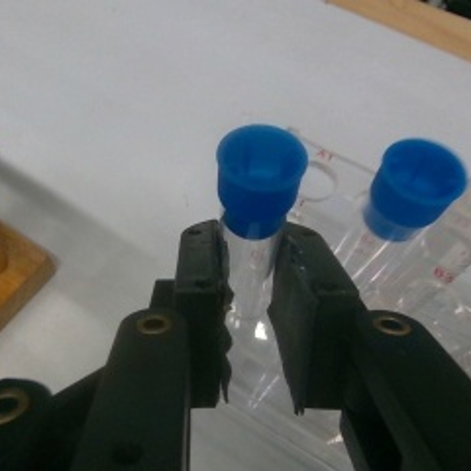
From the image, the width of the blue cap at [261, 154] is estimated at 1.3 centimeters.
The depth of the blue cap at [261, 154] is 7.1 centimeters.
